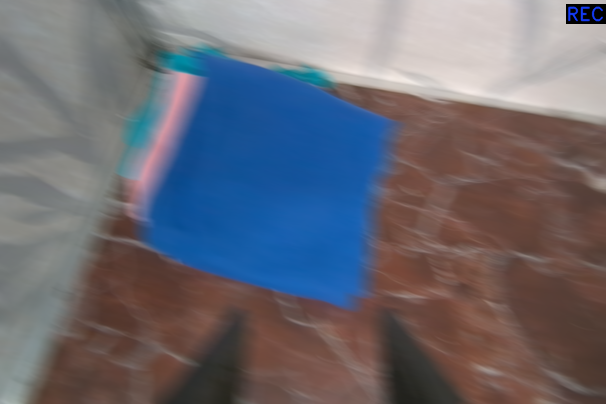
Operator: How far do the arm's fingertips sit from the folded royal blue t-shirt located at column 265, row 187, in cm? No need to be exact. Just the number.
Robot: 19
